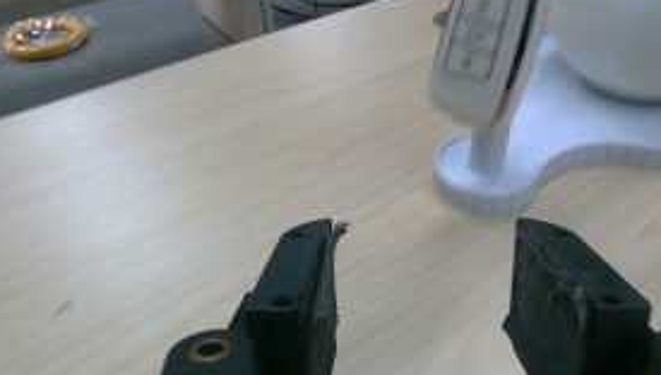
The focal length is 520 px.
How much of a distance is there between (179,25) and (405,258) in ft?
7.171

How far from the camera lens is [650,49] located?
0.273m

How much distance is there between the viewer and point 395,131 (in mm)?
341

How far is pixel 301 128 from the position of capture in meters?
0.352

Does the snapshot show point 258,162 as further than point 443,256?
Yes

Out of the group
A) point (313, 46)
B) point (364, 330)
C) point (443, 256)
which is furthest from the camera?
point (313, 46)

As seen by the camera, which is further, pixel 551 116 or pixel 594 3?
pixel 551 116

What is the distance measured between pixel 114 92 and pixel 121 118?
0.042 metres

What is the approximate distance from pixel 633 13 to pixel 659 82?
4.7cm

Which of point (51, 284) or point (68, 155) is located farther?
point (68, 155)

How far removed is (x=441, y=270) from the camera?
249mm

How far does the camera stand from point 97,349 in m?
0.233

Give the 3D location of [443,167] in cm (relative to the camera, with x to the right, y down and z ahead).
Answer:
(6.3, -1.1, 28.5)

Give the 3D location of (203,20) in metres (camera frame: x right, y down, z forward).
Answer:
(-0.509, -0.676, 2.237)

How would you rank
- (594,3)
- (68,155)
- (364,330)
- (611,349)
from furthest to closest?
(68,155)
(594,3)
(364,330)
(611,349)

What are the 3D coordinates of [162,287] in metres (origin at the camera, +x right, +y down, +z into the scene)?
(-0.080, 0.048, 0.257)

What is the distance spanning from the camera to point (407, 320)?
229mm

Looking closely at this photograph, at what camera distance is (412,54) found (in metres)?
0.420

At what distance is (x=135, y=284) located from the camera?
0.852ft

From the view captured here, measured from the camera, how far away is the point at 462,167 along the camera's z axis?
0.283 metres

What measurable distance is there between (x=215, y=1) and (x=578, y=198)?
2.006 m

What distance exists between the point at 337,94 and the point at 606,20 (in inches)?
7.08

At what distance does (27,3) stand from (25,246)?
131.7 cm
